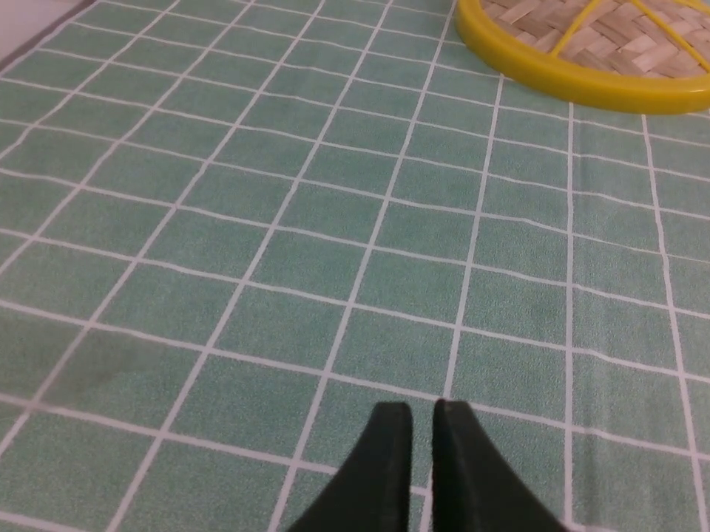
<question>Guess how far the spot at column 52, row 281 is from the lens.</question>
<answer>291 millimetres.</answer>
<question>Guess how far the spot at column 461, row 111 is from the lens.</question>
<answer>421 millimetres.</answer>
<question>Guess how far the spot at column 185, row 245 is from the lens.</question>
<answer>313 millimetres.</answer>
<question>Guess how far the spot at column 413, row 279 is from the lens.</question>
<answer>308 millimetres.</answer>
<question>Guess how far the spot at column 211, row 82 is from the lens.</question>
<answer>421 millimetres.</answer>
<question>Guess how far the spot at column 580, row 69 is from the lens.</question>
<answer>436 millimetres.</answer>
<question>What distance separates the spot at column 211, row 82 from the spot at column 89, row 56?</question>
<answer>79 millimetres.</answer>
